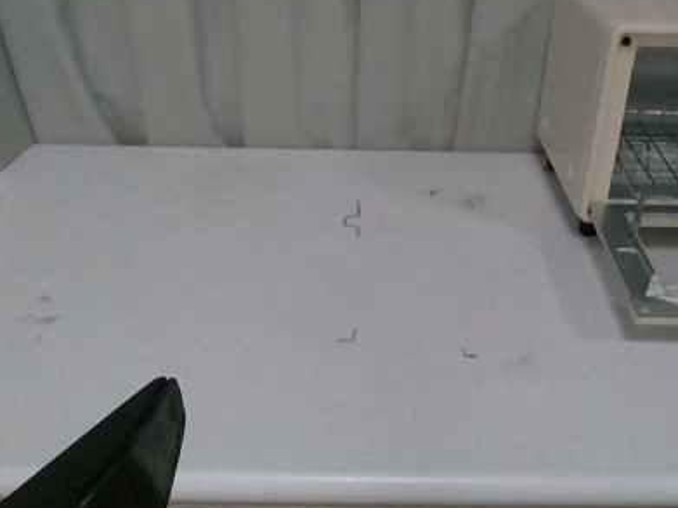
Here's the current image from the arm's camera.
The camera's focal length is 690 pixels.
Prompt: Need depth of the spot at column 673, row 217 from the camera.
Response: Approx. 55.9 centimeters

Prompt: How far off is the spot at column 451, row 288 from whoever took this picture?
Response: Approx. 56.8 centimeters

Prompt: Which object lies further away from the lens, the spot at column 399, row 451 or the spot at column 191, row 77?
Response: The spot at column 191, row 77

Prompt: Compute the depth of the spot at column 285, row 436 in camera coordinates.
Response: Approx. 44.1 centimeters

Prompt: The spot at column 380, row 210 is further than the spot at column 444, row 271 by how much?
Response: Approx. 10.2 centimeters

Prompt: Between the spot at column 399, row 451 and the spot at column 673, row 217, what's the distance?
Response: Approx. 31.5 centimeters

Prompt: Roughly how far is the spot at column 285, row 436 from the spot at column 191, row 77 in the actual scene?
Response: Approx. 46.5 centimeters

